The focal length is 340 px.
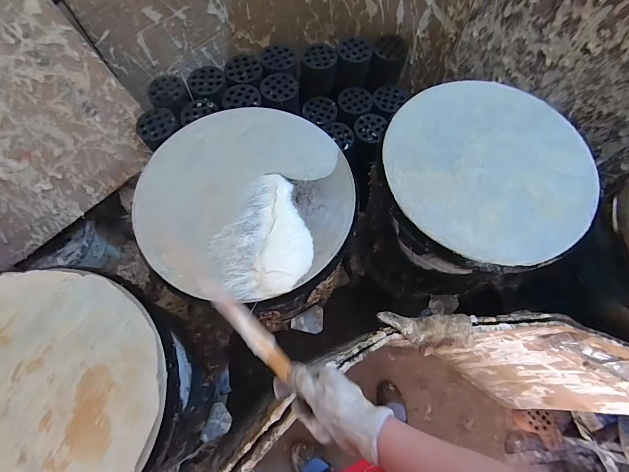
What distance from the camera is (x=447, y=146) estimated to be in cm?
64.9

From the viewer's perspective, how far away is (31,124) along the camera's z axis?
35.65 inches

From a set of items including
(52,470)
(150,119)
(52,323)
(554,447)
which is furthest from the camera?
(554,447)

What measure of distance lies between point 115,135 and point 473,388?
1.511 m

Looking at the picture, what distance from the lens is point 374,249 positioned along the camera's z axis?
0.853 meters

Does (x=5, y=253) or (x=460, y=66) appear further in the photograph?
(x=460, y=66)

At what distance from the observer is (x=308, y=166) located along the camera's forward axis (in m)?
0.623

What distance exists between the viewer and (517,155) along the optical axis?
64.4 centimetres

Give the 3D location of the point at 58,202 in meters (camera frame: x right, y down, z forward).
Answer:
(-0.750, -0.098, 1.003)

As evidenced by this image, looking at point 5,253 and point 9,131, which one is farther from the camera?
point 5,253

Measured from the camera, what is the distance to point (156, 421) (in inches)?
18.53

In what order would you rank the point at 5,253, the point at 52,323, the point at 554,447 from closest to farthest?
the point at 52,323 → the point at 5,253 → the point at 554,447

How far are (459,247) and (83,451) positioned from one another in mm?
627

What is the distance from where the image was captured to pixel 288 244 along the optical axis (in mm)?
552

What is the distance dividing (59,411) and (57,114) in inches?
31.46

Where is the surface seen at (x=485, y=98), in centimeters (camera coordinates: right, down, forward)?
(34.7, -27.9, 69.8)

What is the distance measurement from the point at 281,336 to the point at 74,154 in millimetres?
921

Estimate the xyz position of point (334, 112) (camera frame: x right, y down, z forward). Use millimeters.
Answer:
(57, -359, 999)

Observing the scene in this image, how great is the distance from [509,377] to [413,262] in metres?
0.701

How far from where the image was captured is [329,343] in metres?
1.345

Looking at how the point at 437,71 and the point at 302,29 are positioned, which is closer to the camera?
the point at 437,71

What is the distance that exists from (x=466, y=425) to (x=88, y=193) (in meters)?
1.486

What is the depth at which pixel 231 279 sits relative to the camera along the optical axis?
541 mm
